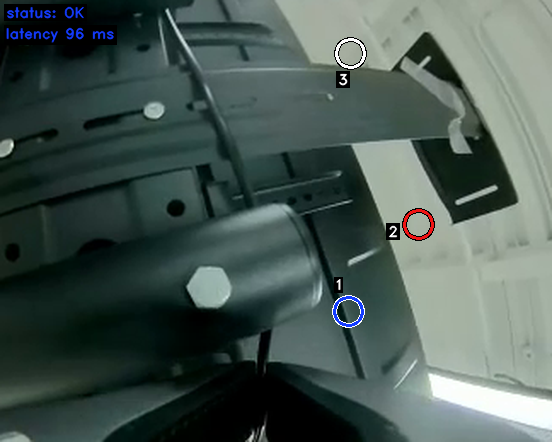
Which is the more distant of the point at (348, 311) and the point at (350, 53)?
point at (350, 53)
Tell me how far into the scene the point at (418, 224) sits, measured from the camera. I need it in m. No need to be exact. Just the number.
1.60
